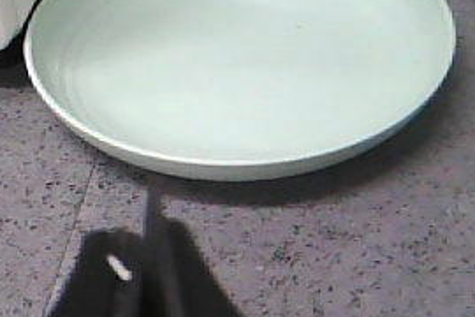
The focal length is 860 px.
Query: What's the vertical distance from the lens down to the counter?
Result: 25.7 centimetres.
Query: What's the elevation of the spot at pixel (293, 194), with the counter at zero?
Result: 0.0 centimetres.
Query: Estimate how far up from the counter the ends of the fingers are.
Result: 16.3 centimetres.
